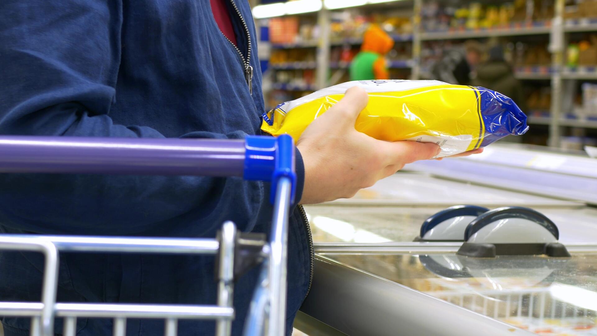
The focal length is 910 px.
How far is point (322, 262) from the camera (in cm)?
112.4
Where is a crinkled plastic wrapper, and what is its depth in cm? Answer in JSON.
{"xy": [412, 114], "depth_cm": 103.9}
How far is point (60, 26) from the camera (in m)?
0.839
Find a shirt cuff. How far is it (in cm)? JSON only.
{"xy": [299, 175], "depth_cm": 89.6}
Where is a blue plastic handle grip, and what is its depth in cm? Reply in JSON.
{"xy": [270, 161], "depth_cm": 75.1}
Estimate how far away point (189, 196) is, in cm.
88.4
